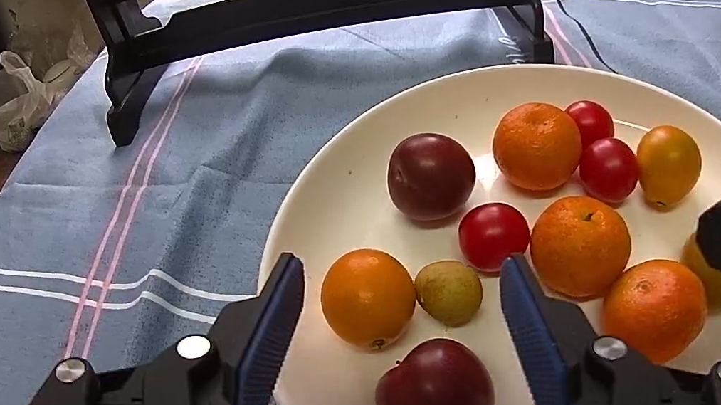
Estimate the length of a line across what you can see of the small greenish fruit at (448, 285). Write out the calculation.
Physical size ≈ 2.7 cm
Opposite edges: (448, 260), (448, 327)
Size in pixels = 327 - 260 = 67 px
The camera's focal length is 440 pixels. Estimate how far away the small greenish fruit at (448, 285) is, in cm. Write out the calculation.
Depth = focal length · physical size / size in pixels = 440 · 2.7 / 67 = 17.7 cm
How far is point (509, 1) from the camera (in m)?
0.339
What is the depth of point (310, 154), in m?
0.270
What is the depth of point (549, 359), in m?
0.078
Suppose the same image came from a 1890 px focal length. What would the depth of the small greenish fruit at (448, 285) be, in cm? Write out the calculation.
Depth = focal length · physical size / size in pixels = 1890 · 2.7 / 67 = 76.2 cm
